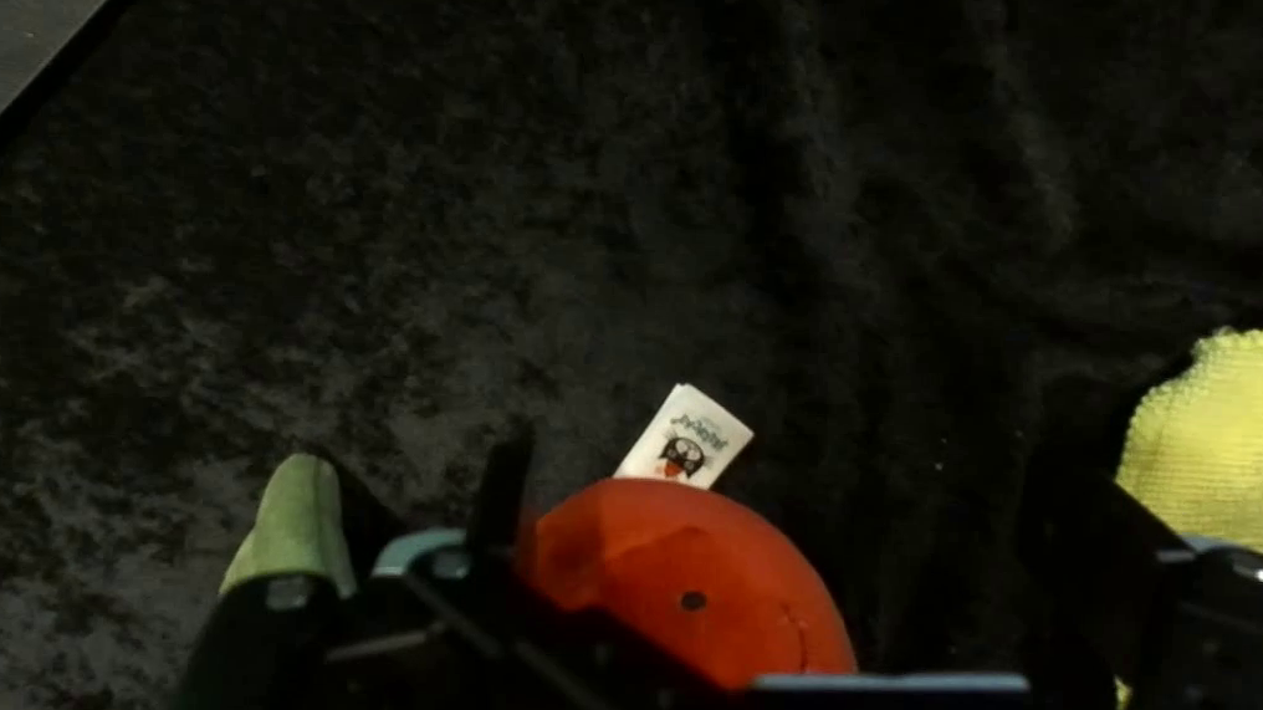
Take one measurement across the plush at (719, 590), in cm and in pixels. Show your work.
True size ~ 5.6 cm
Edge pixels: (553, 508), (854, 658)
Apparent size = sqrt((854 - 553)**2 + (658 - 508)**2) = 336 px
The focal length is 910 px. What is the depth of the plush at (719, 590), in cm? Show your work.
Distance = focal length * true size / apparent size = 910 * 5.6 / 336 = 15.2 cm
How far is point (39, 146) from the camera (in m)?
0.240
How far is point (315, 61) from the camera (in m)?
0.224
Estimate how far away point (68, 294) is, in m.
0.238
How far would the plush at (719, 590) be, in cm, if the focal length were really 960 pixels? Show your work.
Distance = focal length * true size / apparent size = 960 * 5.6 / 336 = 16.0 cm
